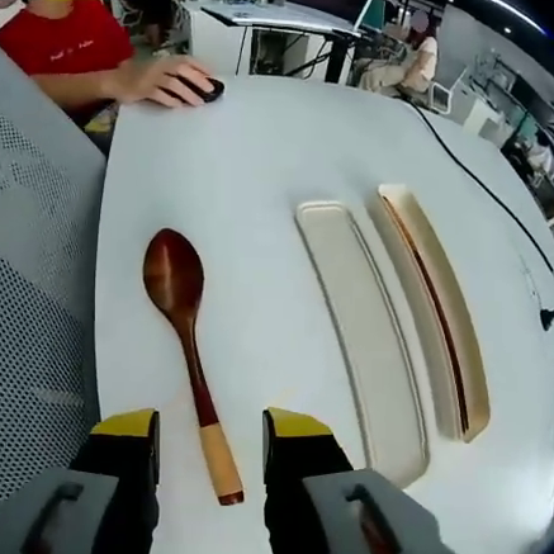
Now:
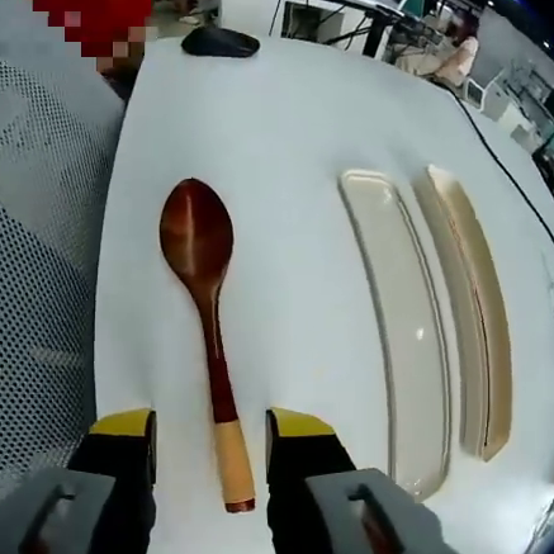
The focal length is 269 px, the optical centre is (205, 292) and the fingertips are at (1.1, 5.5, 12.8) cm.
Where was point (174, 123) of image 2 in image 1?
[148, 176]
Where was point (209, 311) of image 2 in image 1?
[188, 337]
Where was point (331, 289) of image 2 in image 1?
[291, 312]
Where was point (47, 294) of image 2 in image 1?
[42, 337]
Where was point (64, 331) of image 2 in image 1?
[63, 375]
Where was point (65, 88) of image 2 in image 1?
[44, 139]
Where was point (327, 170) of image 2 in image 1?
[284, 205]
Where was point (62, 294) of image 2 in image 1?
[60, 339]
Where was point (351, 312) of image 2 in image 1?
[311, 330]
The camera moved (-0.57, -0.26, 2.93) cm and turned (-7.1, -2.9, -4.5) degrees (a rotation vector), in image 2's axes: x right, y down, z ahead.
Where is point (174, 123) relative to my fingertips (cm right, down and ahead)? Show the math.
Same point in image 1: (148, 176)
Lens distortion: too large to triangulate
Depth ≈ 19.1 cm
Right of the camera ≈ -2.6 cm
Down from the camera ≈ -14.1 cm
From the fingertips = (right, down, depth) - fingertips = (-2.6, -14.1, 19.1) - (1.1, 5.5, 12.8) = (-3.7, -19.6, 6.3) cm
If I closed now, would that point be between the fingertips? no
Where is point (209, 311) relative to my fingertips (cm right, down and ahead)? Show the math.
Same point in image 1: (188, 337)
Lens distortion: small
With the camera's turn undone = (188, 337) rotated by (7.1, 2.9, 4.5) degrees = (200, 302)
Shift in x = 200 - 209 = -9 px, too small to triangulate
Depth ≈ 13.5 cm
Right of the camera = (x - centre x) * depth / focal length = (209 - 205) * 13.5 / 269 = 0.2 cm
Down from the camera = (y - centre y) * depth / focal length = (311 - 292) * 13.5 / 269 = 1.0 cm
From the fingertips = (right, down, depth) - fingertips = (0.2, 1.0, 13.5) - (1.1, 5.5, 12.8) = (-0.9, -4.5, 0.7) cm
If I closed now, would that point be between the fingertips? no
